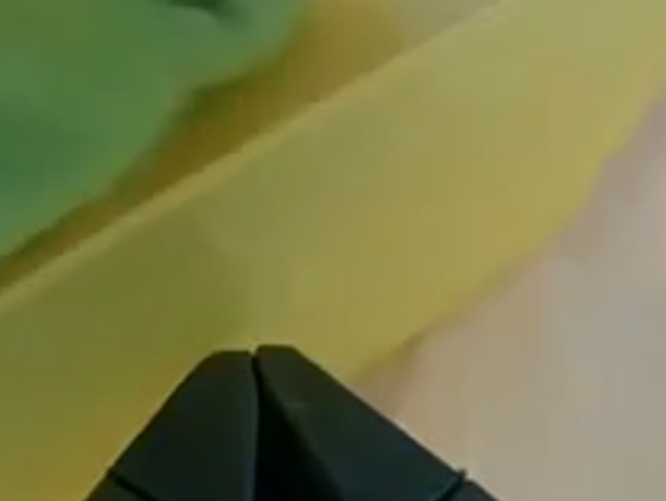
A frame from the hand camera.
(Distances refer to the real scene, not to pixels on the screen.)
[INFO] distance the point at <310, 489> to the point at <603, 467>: 8.2 centimeters.
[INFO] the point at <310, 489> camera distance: 7.8 centimeters.
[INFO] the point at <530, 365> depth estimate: 15.5 centimeters.
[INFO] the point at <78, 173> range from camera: 14.4 centimeters.
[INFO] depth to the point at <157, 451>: 7.8 centimeters.
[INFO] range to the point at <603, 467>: 15.0 centimeters.
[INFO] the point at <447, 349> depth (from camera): 15.4 centimeters.
